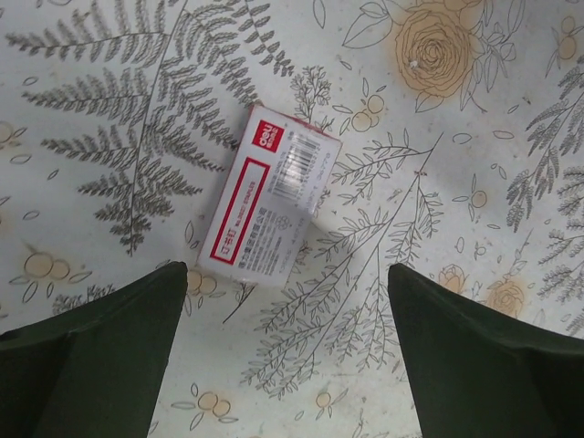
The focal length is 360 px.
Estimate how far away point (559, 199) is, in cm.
19.6
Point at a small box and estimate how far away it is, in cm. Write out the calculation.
Pixel: (285, 160)
Edges: (238, 280), (299, 121)
Apparent size = √((299 - 238)² + (280 - 121)²) = 170 px
Physical size ≈ 6.8 cm
Distance from the camera = focal length × physical size / apparent size = 360 × 6.8 / 170 = 14.4 cm
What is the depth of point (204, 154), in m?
0.15
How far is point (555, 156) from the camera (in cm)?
19.0
